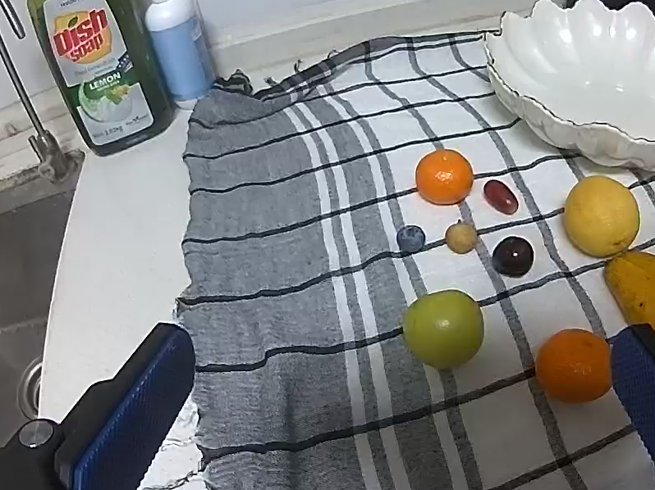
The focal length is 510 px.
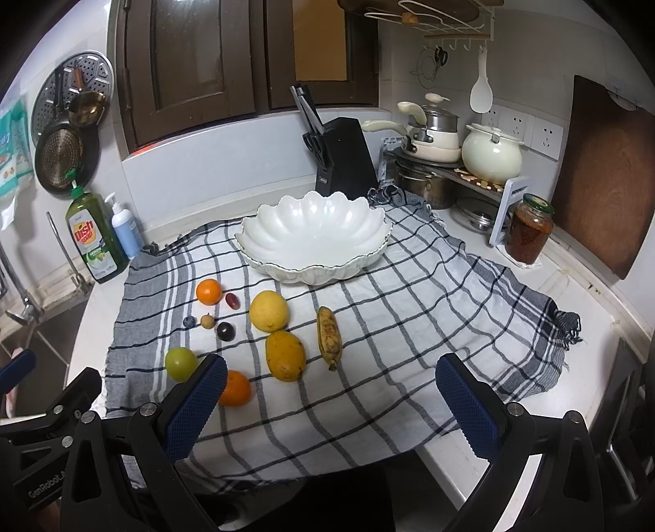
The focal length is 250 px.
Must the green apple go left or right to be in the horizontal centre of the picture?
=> right
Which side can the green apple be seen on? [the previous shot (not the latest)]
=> right
